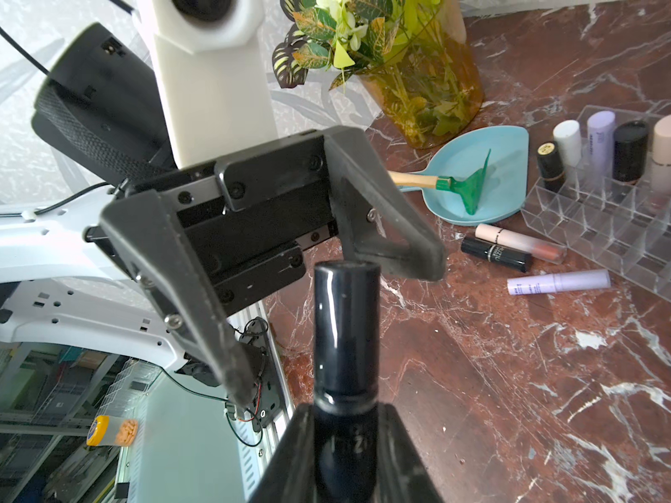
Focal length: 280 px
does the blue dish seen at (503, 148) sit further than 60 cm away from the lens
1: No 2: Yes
1
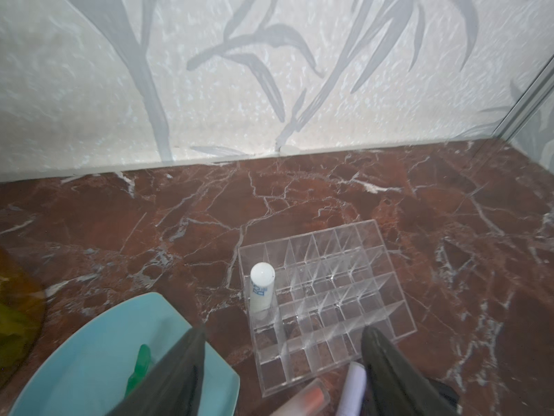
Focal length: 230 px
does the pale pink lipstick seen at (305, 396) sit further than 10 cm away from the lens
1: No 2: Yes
2
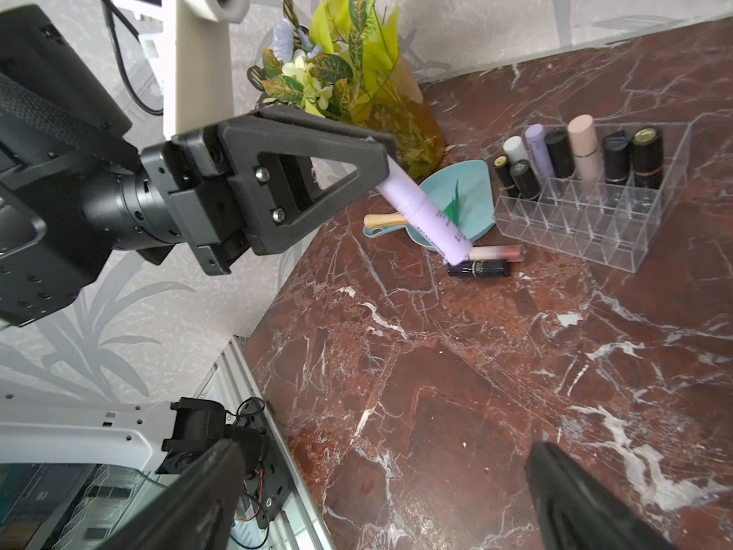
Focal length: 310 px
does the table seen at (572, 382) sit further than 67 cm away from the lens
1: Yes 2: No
2
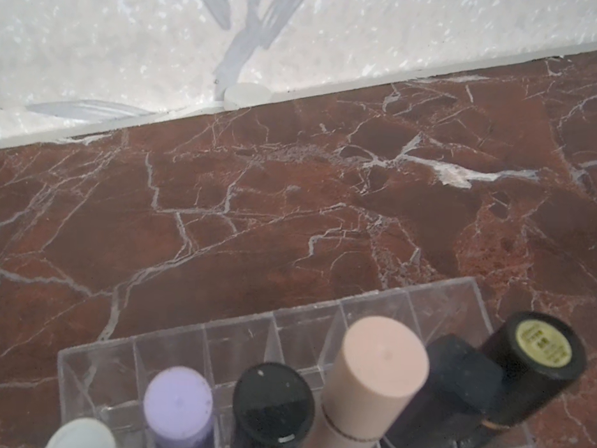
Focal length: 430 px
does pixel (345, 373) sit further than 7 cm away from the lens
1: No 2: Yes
2
